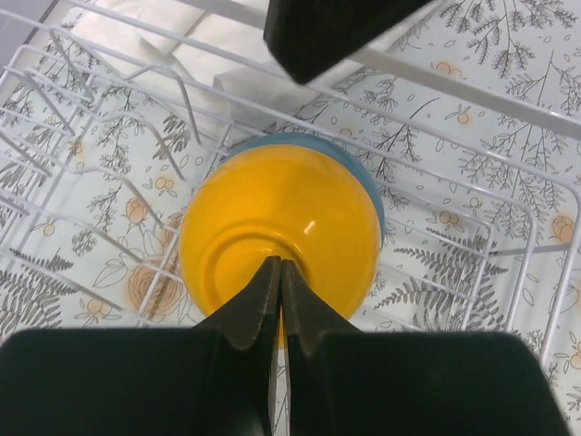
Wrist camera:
Please report the distance between the lens and the spot at (250, 229). Reply in plain English.

Roughly 0.147 m from the viewpoint.

How much extra distance from the camera does the spot at (539, 81) have compared with the spot at (555, 128)? Reply in plain English.

The gap is 0.120 m.

Quick one: depth of the spot at (564, 82)? Reply in plain English.

Roughly 0.281 m from the viewpoint.

How far apart are the spot at (564, 82) and the spot at (11, 166) in real space, point to point? Reply in plain English.

Approximately 0.428 m.

Depth to the spot at (203, 97), please. Reply in plain English.

Looks like 0.270 m.

